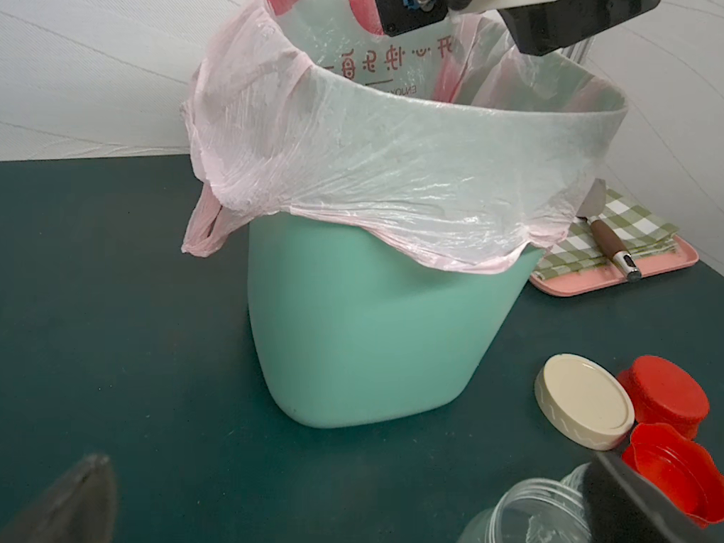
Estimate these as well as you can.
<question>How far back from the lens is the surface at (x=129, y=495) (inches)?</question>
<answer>12.4</answer>
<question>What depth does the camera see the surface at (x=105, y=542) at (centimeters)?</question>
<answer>10.0</answer>
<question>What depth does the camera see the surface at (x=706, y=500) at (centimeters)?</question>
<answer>38.8</answer>
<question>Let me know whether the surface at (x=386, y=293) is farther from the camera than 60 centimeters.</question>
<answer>Nope.</answer>
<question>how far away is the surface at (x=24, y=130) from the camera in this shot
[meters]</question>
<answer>0.518</answer>
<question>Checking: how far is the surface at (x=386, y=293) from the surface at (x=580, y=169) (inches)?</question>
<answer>4.9</answer>
